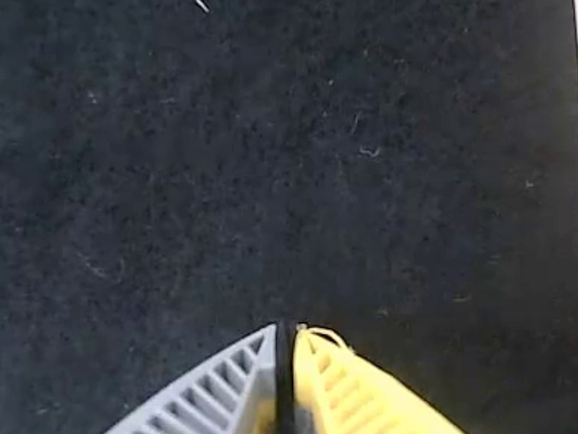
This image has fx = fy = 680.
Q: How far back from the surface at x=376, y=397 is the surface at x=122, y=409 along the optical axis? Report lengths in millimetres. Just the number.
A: 33
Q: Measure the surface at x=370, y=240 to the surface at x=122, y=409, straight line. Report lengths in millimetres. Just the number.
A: 62
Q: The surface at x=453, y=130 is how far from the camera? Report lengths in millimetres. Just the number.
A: 142
